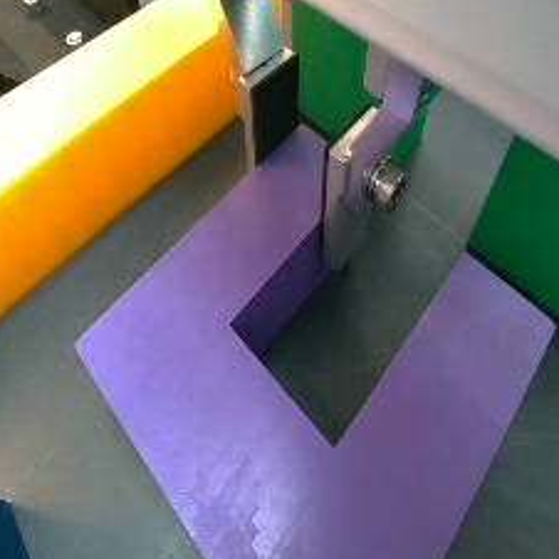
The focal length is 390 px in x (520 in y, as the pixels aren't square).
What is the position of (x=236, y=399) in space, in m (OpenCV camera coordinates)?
(-0.013, 0.026, 0.113)

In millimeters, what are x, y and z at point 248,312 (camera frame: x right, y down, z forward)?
(-10, 8, 130)

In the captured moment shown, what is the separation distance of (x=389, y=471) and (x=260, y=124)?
0.100m

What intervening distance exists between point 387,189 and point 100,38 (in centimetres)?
13.5

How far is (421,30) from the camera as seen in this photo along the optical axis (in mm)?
67

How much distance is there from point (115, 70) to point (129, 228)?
1.92 inches

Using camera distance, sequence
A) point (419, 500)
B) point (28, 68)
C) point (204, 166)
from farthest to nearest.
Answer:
point (28, 68), point (204, 166), point (419, 500)

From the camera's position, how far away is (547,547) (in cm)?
11.2

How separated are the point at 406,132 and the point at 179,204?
10.6cm

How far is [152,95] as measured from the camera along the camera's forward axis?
0.160m

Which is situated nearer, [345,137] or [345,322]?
[345,137]

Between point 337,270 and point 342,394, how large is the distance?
38 mm

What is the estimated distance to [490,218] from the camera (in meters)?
0.147

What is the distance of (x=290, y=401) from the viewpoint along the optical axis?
0.112 metres

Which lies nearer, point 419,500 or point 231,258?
point 419,500

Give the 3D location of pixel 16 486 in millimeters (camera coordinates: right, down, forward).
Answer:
(-86, 51, 125)

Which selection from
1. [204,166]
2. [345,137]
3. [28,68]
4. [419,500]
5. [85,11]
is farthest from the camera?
[85,11]

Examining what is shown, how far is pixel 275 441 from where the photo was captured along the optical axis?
4.22 inches

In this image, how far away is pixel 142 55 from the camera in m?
0.162

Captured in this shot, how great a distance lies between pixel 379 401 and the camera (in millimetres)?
111

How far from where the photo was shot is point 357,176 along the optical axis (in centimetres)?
12.2

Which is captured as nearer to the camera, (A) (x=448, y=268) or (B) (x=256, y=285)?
(B) (x=256, y=285)

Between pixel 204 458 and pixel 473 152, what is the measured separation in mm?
162
